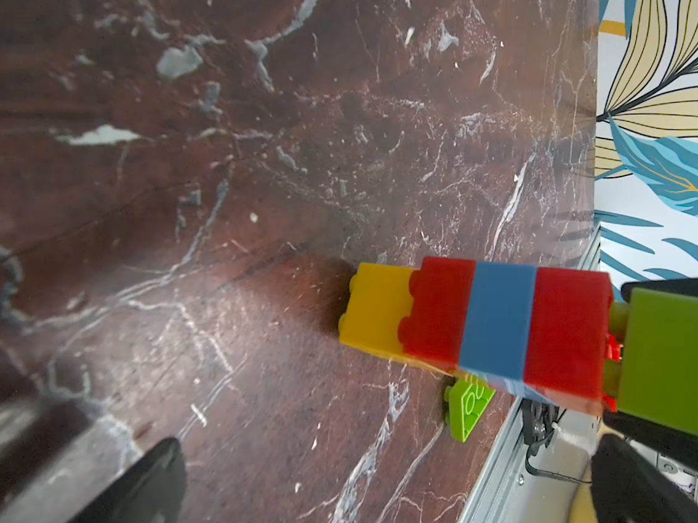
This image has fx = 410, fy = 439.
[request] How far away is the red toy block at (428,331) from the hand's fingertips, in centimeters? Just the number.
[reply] 4.7
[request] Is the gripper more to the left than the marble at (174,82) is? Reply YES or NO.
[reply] NO
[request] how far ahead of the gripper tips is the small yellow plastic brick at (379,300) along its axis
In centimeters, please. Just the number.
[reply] 6.6
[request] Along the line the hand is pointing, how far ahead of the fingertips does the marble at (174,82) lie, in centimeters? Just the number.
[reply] 5.4
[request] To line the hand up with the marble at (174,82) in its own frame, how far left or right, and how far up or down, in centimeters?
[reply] 5.8 left; 6.8 up
